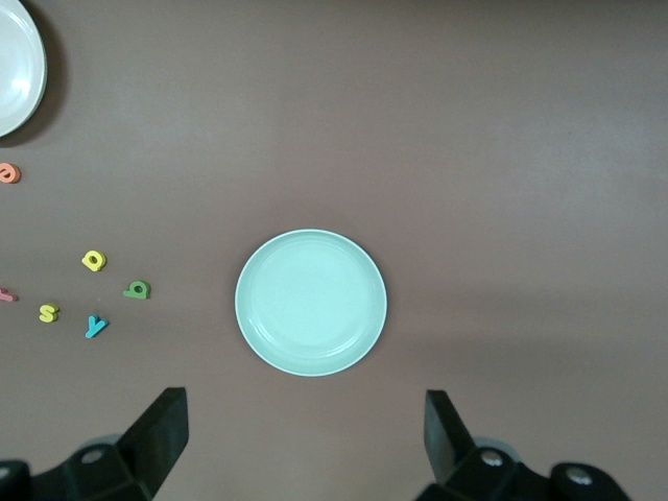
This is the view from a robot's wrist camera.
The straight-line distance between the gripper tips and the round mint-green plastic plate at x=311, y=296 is 38.6 centimeters.
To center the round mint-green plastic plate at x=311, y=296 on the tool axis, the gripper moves 2.0 centimeters left and 4.5 centimeters down.
